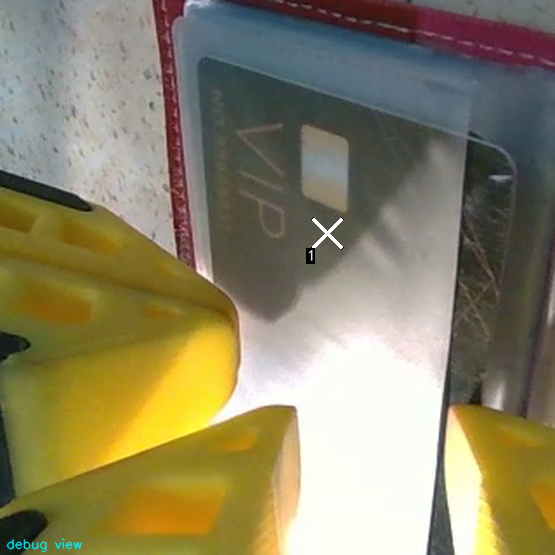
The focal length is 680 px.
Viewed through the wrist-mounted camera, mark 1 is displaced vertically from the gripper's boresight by 2.2 cm up.
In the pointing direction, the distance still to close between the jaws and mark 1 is 1.9 cm.
